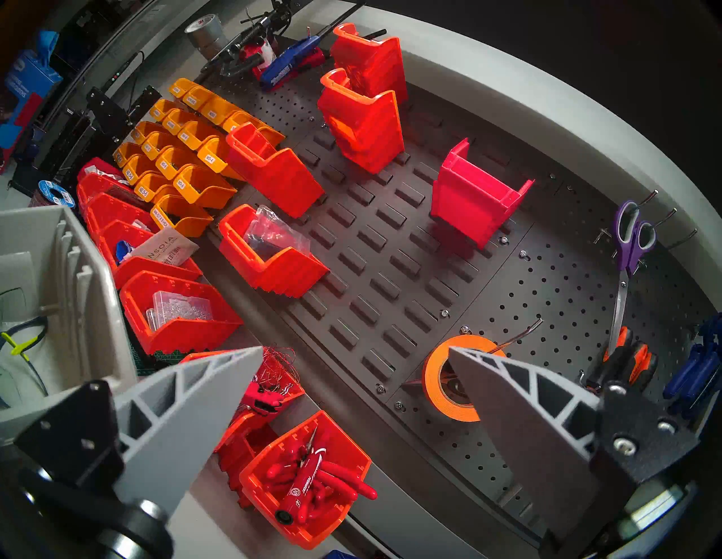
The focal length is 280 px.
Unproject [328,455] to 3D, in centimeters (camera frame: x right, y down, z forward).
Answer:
(-4.0, 25.9, 37.6)

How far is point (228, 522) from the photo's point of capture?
0.938 feet

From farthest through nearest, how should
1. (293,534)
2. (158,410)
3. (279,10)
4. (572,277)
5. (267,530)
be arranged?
(279,10) > (572,277) > (267,530) > (293,534) > (158,410)

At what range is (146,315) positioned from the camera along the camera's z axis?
1.235ft

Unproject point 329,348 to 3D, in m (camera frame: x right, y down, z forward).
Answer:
(-0.044, 0.117, 0.446)

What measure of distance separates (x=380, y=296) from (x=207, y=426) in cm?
38.2

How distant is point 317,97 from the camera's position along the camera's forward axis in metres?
0.572

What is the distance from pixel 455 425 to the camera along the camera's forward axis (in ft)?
1.247

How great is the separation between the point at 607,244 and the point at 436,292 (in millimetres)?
291

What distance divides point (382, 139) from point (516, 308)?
33.4cm

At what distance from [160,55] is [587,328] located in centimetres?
182.8

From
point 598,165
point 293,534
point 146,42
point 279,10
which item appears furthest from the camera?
point 146,42

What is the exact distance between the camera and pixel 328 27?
1.496 feet

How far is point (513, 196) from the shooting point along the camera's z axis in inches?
11.77

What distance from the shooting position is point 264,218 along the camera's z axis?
38.3 centimetres

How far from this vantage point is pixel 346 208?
495 millimetres

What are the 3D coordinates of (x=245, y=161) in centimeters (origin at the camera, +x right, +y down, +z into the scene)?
(-15.5, -16.2, 37.0)

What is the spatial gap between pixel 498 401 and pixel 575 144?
71.2cm

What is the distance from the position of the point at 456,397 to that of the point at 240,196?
53.8 centimetres

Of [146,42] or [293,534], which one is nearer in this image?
[293,534]

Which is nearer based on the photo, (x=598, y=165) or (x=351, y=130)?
(x=351, y=130)

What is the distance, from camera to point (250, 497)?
245mm

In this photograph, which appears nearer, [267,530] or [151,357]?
[267,530]
